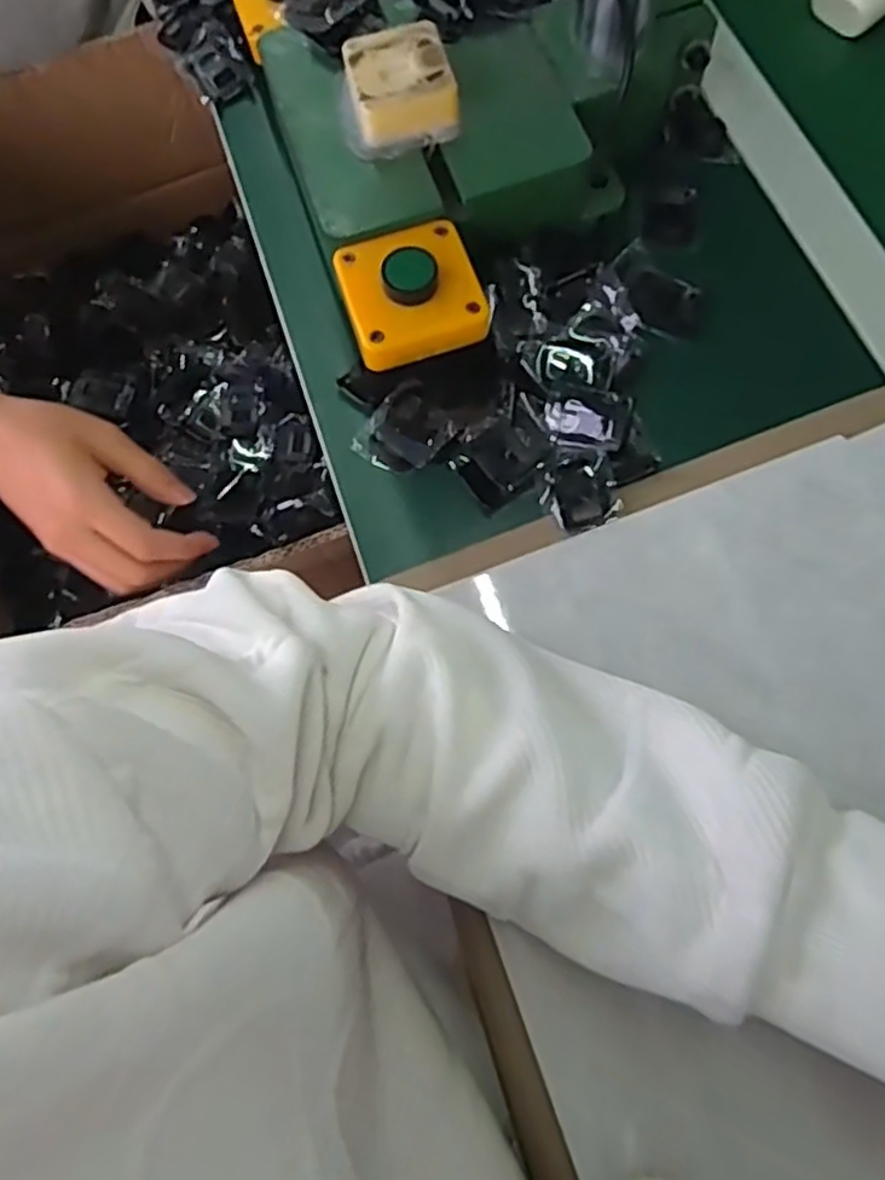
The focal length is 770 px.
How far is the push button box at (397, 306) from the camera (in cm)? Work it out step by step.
Endpoints: (346, 315), (477, 275)
Real size ~ 7.3 cm
Size in the image = sqrt((477 - 346)**2 + (315 - 275)**2) = 137 px
Depth = focal length * real size / size in the image = 770 * 7.3 / 137 = 41.0 cm
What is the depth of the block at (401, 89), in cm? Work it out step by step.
Endpoints: (385, 28), (414, 148)
Real size ~ 6.7 cm
Size in the image = sqrt((414 - 385)**2 + (148 - 28)**2) = 123 px
Depth = focal length * real size / size in the image = 770 * 6.7 / 123 = 41.9 cm
